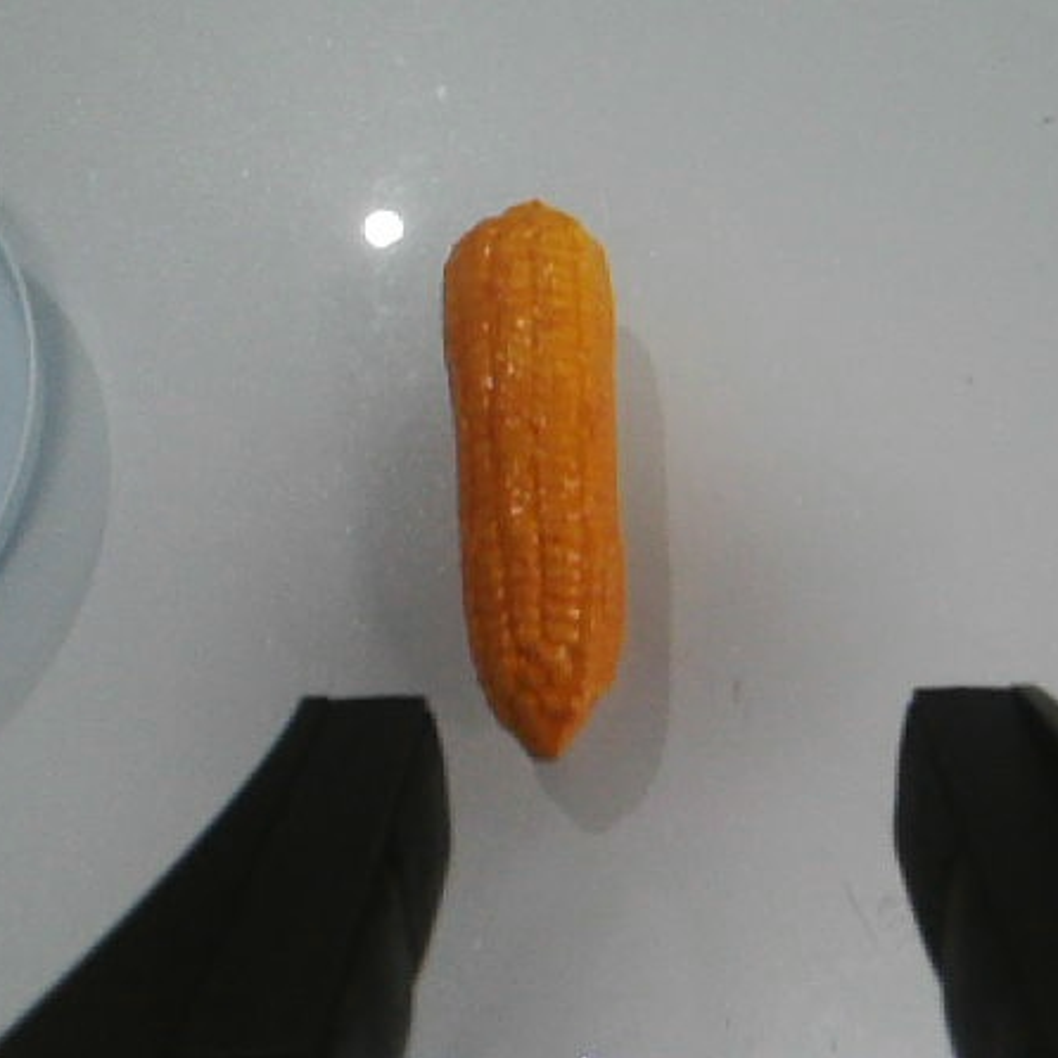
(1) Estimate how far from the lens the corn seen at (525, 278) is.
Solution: Maybe 0.288 meters.
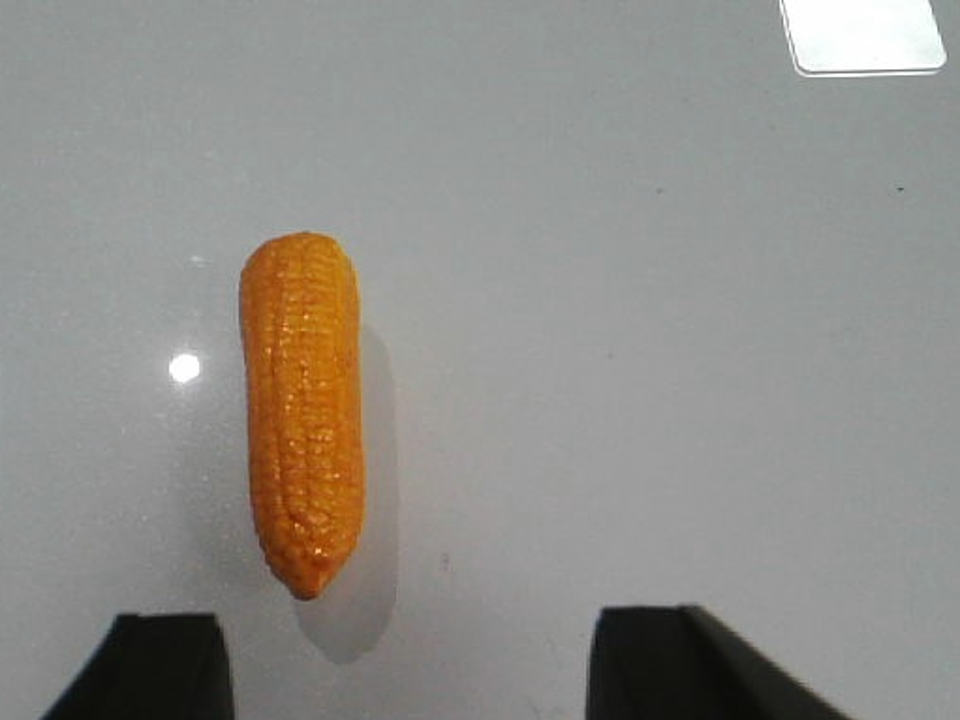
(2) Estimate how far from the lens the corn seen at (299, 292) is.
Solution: Maybe 0.325 meters.
